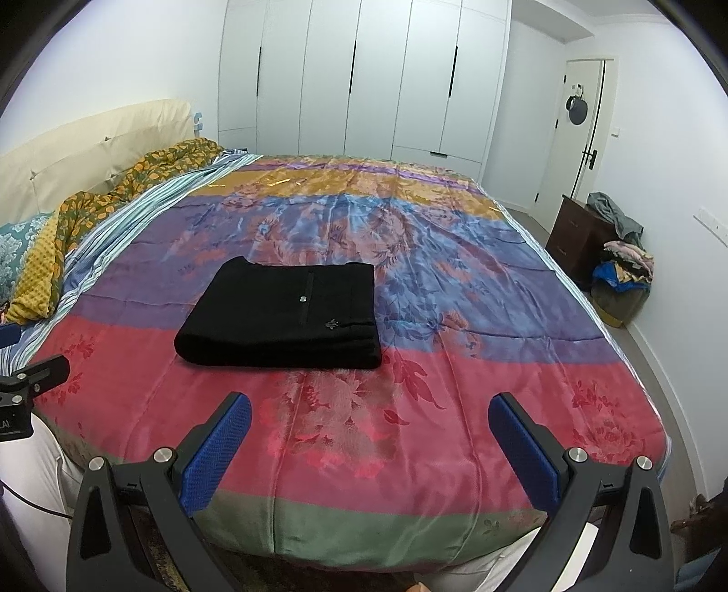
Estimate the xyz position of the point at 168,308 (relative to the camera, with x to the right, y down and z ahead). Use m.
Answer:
(-0.379, -0.010, 0.437)

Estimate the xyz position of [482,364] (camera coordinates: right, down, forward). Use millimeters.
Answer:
(176, 79, 399)

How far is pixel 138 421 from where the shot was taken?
10.26 inches

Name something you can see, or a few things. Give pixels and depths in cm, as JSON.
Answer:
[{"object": "bundle stand white wardrobe doors", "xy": [364, 77], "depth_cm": 158.7}]

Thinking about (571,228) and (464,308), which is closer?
(464,308)

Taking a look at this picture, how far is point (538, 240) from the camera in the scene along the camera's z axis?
82.32 inches

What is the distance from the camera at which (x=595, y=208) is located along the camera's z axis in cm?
132.2

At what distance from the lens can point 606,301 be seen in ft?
4.128

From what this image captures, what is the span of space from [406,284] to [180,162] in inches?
50.66

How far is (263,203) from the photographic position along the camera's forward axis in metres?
0.829

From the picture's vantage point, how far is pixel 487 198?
1135mm

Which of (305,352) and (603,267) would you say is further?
(603,267)

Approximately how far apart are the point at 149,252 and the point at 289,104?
1.928 metres

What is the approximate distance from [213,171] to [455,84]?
1863 mm

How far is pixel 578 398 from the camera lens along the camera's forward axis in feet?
1.139

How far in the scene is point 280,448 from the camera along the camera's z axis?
271 millimetres

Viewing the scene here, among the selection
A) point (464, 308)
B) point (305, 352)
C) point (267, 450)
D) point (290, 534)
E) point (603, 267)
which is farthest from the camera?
point (603, 267)

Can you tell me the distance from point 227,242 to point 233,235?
33mm
